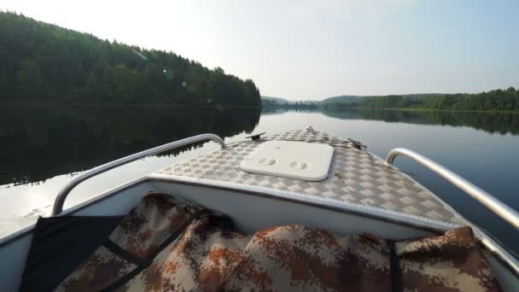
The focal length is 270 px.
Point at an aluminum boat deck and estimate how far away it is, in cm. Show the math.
Position in the image: (341, 181)
Endpoints: (159, 171), (463, 219)
Apparent span = sqrt((463 - 159)^2 + (219 - 171)^2) = 308 px
True span: about 115.9 cm
Depth = focal length * true span / apparent span = 270 * 115.9 / 308 = 101.6 cm
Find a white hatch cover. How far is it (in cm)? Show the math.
Position in the image: (290, 160)
Endpoints: (242, 161), (330, 160)
Apparent span = sqrt((330 - 242)^2 + (161 - 160)^2) = 88 px
True span: about 38.2 cm
Depth = focal length * true span / apparent span = 270 * 38.2 / 88 = 117.2 cm
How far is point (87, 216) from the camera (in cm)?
82.6
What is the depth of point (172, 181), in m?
0.99
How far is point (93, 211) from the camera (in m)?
0.84
